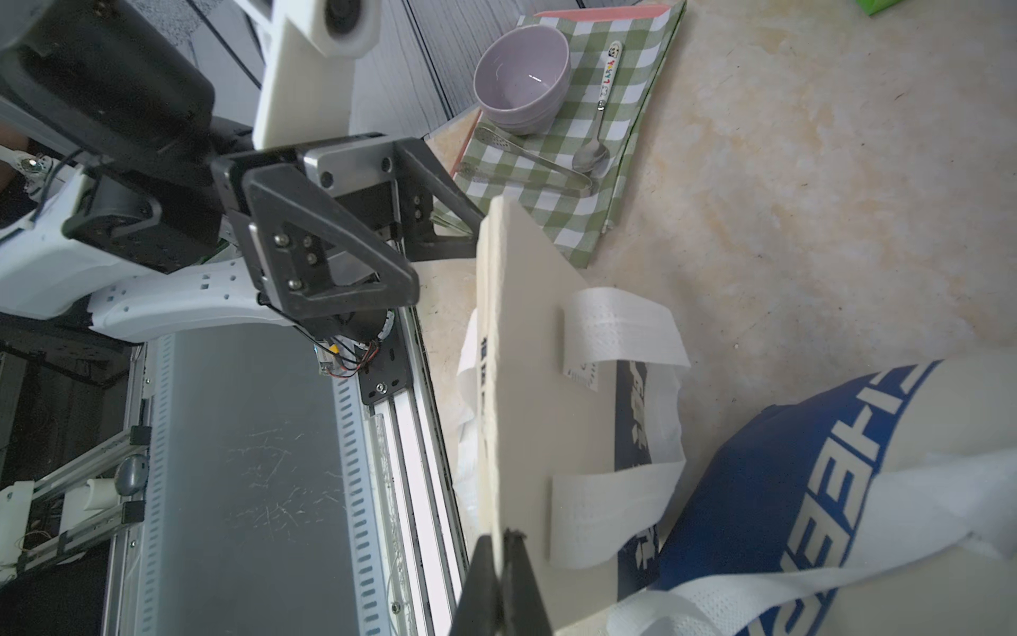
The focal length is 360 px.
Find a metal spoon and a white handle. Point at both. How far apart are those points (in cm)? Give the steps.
Metal spoon: pixel (595, 151), depth ≈ 39.6 cm
White handle: pixel (616, 45), depth ≈ 42.0 cm
Gap across the image ≈ 13.2 cm
Depth gap = 42.0 - 39.6 = 2.4 cm
Total distance = √(gap across the image² + depth gap²) = √(13.2² + 2.4²) = 13.4 cm
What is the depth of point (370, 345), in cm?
45.3
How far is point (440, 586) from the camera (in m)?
0.354
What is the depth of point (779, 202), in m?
0.328
